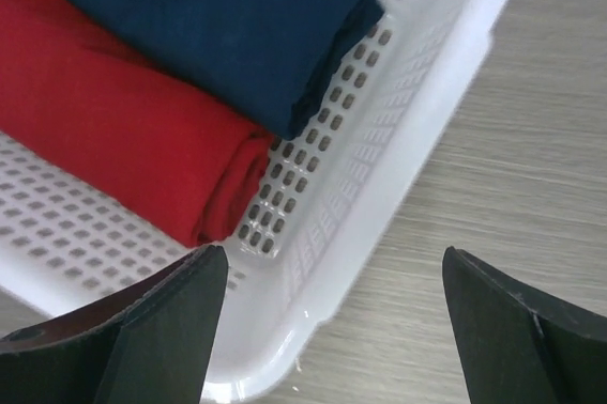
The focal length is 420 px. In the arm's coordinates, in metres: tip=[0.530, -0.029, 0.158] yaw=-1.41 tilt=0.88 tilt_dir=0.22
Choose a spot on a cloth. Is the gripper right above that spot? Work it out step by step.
Cloth: at (84, 101)
Going straight down, the gripper lands at: (339, 247)
Error right in the image ≈ -0.141 m
Error up in the image ≈ 0.074 m
Image right, in the arm's axes = (cos(yaw), sin(yaw)) = (cos(-1.41), sin(-1.41)) = (0.160, -0.987)
Image up, in the arm's axes = (-sin(yaw), cos(yaw)) = (0.987, 0.160)
Move = error right × image right + error up × image up = -0.141 × (0.160, -0.987) + 0.074 × (0.987, 0.160) = (0.050, 0.151) m
Target = tip + move = (0.530, -0.029) + (0.050, 0.151) = (0.580, 0.122) m
Length of the move = √(0.050² + 0.151²) = 0.159 m
Lined up (within 0.02 m)? 0.159 ≥ 0.02, so no
